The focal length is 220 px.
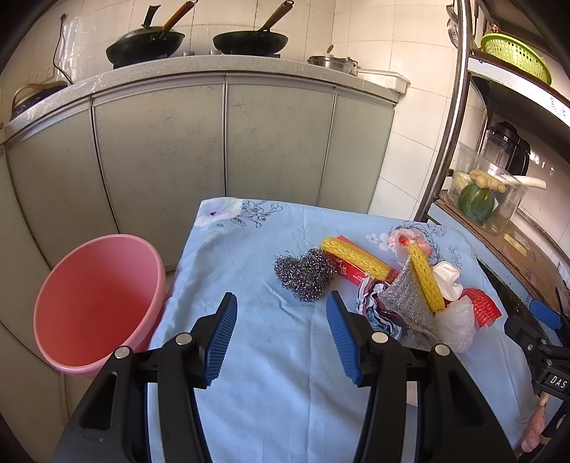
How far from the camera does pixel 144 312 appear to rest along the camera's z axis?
34.3 centimetres

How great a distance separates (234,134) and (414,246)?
58.4cm

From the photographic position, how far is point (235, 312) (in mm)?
113

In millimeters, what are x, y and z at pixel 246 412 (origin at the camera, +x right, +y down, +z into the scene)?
(-30, 137, 136)

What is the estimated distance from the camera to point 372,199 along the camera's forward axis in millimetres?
1096

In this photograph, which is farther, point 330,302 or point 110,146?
point 110,146

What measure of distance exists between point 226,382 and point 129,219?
640 millimetres

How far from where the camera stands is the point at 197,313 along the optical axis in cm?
20.5

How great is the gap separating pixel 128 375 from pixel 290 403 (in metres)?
0.142

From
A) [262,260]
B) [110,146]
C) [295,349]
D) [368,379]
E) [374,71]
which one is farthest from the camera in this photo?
[374,71]

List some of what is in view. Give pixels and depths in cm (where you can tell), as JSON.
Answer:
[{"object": "pink bucket", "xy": [96, 303]}, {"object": "steel wool ball", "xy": [305, 272], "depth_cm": 21.8}]

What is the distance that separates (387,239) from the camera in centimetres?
33.9

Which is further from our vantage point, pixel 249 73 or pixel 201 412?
pixel 249 73

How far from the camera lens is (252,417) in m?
0.133

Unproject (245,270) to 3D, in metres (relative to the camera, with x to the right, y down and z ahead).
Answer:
(-0.045, 0.035, 0.261)

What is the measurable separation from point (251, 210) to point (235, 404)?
0.273 meters

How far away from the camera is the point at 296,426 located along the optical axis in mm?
129

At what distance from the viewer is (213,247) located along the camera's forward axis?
0.276 metres
